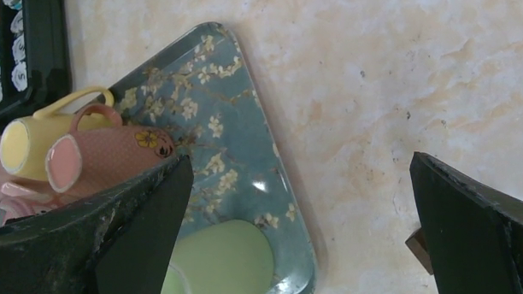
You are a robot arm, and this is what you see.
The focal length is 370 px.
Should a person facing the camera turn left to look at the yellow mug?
no
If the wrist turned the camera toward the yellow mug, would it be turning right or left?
left
